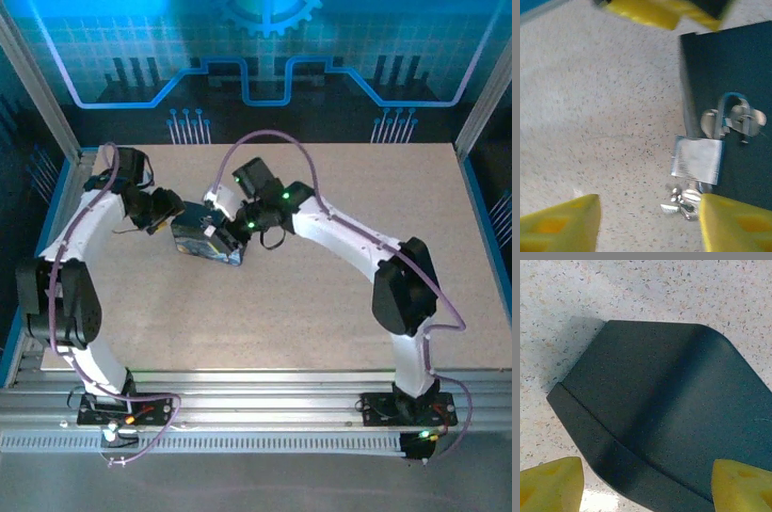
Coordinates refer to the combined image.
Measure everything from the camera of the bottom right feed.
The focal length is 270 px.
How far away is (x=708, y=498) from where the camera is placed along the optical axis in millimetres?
123

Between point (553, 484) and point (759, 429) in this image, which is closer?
point (553, 484)

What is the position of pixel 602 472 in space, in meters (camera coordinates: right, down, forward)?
(-0.017, 0.033, 0.104)

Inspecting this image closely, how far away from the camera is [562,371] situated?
20.5cm

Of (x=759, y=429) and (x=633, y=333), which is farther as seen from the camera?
(x=633, y=333)

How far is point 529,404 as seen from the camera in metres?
0.20

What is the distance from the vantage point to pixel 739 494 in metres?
0.07

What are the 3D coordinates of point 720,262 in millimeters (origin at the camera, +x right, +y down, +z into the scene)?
(70, -116, 248)

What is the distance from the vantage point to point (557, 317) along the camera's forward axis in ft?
0.64

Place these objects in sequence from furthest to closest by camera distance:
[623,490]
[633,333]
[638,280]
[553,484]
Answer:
1. [638,280]
2. [633,333]
3. [623,490]
4. [553,484]

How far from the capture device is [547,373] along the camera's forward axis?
201mm

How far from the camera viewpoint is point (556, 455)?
220 mm

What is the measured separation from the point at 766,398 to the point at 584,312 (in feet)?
0.46

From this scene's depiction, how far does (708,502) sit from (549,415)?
137mm

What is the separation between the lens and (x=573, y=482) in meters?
0.08

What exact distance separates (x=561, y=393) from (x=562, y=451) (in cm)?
6.4

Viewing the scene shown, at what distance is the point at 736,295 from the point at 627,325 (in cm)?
15.1
